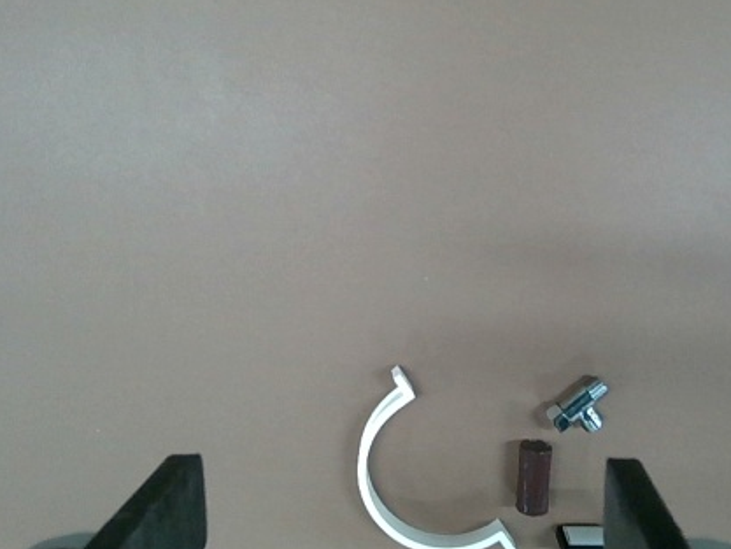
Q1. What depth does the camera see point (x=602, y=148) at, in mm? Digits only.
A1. 578

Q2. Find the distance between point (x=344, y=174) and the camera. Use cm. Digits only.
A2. 59.0

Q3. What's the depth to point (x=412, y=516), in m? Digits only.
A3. 0.632

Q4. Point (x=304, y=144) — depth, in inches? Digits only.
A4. 23.1

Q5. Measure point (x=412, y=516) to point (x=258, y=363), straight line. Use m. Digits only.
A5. 0.199

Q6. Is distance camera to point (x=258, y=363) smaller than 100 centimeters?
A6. Yes.

